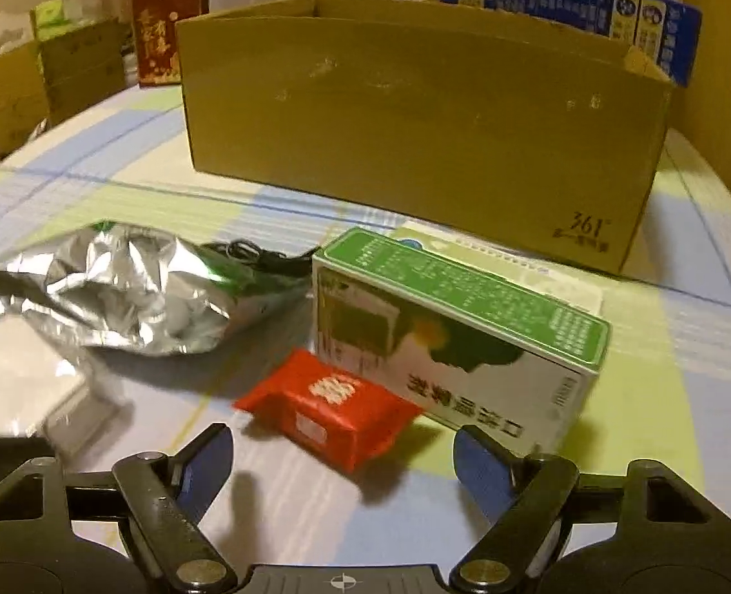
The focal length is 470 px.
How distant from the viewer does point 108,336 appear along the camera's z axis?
18.7cm

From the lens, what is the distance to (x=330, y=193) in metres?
0.34

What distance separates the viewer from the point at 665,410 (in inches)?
7.82

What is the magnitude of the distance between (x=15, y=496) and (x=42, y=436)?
0.292 ft

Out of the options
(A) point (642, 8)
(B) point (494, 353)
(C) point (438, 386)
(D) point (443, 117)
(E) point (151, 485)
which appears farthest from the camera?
(A) point (642, 8)

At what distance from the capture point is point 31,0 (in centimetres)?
126.2

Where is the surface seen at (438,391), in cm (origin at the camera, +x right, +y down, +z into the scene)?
(2.9, 3.7, 18.6)

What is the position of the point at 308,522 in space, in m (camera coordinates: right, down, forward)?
(-0.019, 0.078, 0.154)

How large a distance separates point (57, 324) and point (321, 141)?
0.20 m

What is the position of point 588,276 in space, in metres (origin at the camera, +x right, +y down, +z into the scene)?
(0.142, -0.014, 0.284)

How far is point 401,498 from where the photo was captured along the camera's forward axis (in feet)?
0.54

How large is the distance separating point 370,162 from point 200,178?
0.15 m

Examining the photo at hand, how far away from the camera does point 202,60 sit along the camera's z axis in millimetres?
306

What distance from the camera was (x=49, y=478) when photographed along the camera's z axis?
0.07 m

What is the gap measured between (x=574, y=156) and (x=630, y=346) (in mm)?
110

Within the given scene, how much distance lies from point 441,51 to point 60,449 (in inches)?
10.60

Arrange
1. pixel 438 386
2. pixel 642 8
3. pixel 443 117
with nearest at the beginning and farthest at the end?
1. pixel 438 386
2. pixel 443 117
3. pixel 642 8

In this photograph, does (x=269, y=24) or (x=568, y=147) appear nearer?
(x=568, y=147)

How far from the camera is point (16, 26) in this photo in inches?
42.04

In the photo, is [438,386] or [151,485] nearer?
[151,485]

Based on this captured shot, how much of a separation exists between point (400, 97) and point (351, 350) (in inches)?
6.36

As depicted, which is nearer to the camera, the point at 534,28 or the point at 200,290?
the point at 200,290

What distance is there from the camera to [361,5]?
0.43 m
